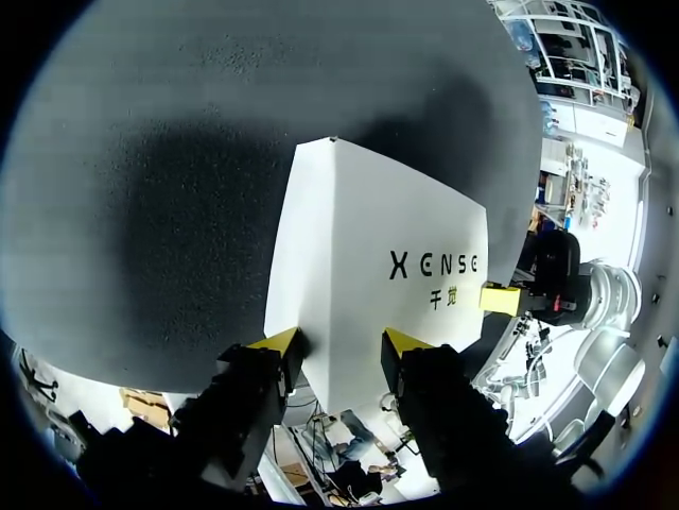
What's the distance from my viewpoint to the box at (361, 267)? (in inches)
about 4.4 inches

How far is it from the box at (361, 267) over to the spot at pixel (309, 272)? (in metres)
about 0.026 metres

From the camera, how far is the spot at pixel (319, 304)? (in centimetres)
about 10.6 centimetres

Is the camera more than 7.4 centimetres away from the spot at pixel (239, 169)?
yes

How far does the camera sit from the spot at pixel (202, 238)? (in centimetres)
about 11.9 centimetres

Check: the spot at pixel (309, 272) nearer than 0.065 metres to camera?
no

